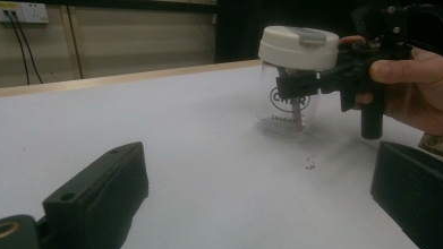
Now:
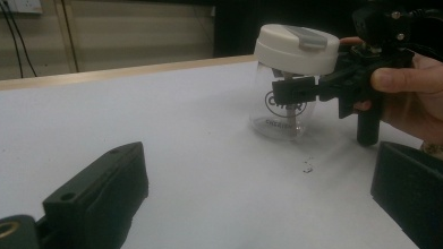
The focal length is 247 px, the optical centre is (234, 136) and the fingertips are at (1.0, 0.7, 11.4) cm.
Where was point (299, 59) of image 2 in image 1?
[300, 55]
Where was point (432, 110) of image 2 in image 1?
[431, 100]
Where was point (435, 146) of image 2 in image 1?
[435, 138]
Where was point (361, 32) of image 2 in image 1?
[361, 29]
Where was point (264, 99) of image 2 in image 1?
[269, 95]
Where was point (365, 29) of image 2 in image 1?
[363, 26]
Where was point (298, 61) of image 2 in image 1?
[299, 57]
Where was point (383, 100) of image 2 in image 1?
[385, 94]
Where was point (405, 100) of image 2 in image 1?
[405, 92]
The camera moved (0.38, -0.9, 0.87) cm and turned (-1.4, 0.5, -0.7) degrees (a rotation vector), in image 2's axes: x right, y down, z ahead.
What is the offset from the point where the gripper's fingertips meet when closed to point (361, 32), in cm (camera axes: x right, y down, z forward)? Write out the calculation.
Same point in image 1: (361, 29)
Lens distortion: small
Without the rotation = (361, 29) rotated by (1.4, -0.5, 0.7) degrees = (361, 24)
Shift in y = 24 - 32 = -8 px, too small to triangulate
Depth ~ 23.4 cm
Right of the camera ~ 12.2 cm
Down from the camera ~ -10.0 cm
Offset = (right, down, depth) - fingertips = (12.2, -10.0, 23.4) - (1.0, 0.7, 11.4) = (11.2, -10.7, 12.0) cm
Would closing now pinch that exact spot? no
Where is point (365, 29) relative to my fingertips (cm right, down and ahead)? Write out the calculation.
Same point in image 1: (363, 26)
Lens distortion: small
Without the rotation = (363, 26) rotated by (1.4, -0.5, 0.7) degrees = (363, 21)
Shift in y = 21 - 29 = -8 px, too small to triangulate
Depth ~ 22.2 cm
Right of the camera ~ 11.9 cm
Down from the camera ~ -9.7 cm
Offset = (right, down, depth) - fingertips = (11.9, -9.7, 22.2) - (1.0, 0.7, 11.4) = (10.9, -10.4, 10.8) cm
Would closing now pinch that exact spot? no
